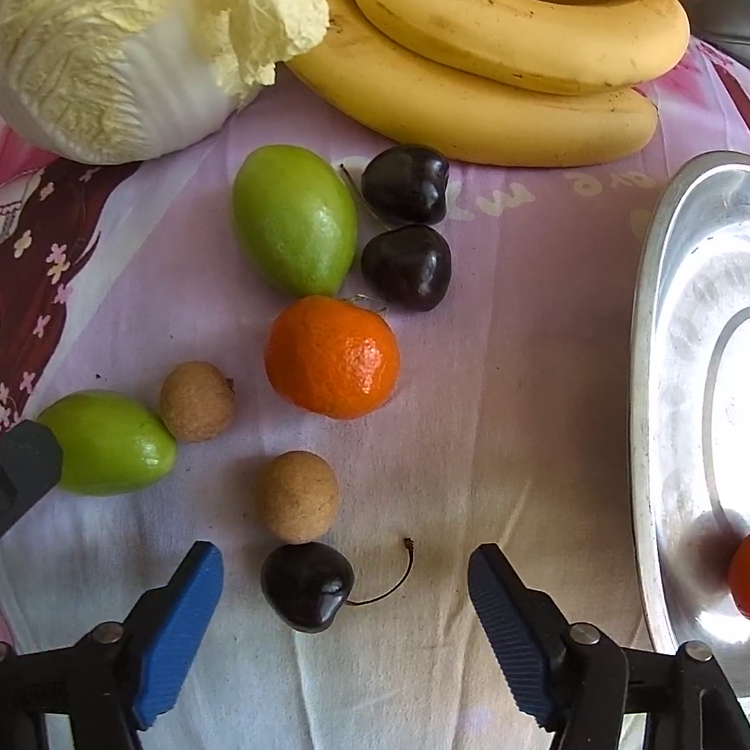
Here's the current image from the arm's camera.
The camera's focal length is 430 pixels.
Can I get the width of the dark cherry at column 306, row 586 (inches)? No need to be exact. 1 in
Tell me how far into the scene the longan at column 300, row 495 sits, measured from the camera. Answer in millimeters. 117 mm
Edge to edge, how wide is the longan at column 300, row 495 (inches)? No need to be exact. 1 in
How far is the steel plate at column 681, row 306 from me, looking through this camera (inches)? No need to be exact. 5 in
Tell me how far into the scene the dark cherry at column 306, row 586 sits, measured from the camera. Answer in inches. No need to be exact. 5 in
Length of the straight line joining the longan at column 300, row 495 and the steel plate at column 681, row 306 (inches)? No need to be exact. 6 in
